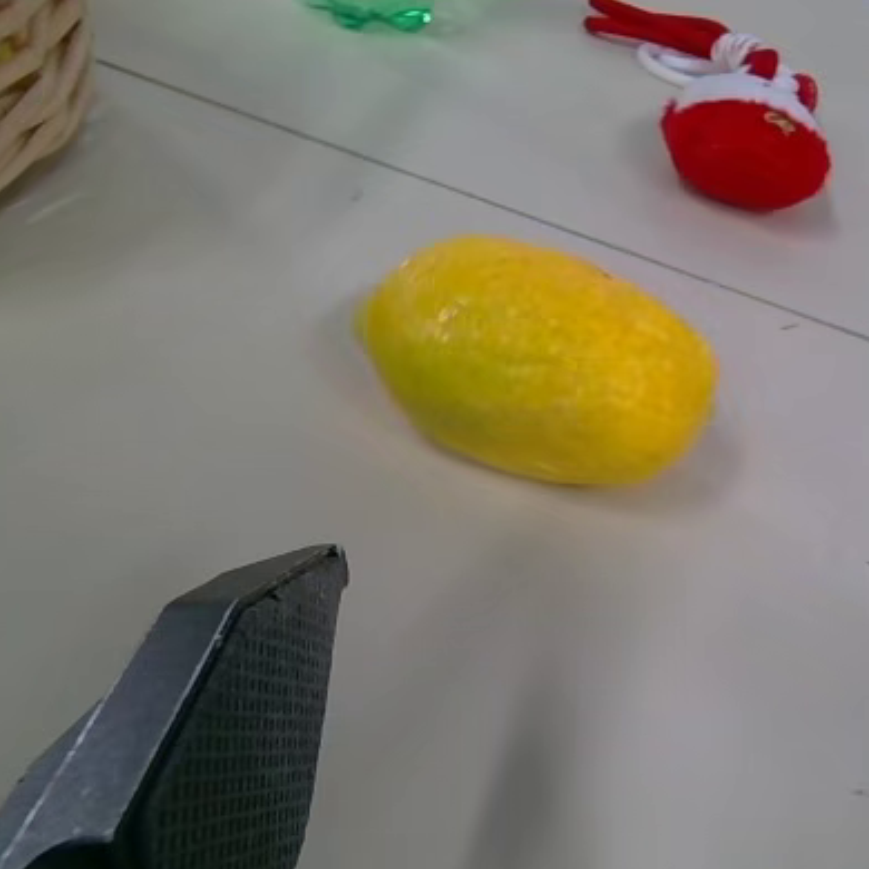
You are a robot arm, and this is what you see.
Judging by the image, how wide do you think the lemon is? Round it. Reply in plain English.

About 2 inches across.

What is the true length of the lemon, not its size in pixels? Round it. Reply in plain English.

around 3 inches

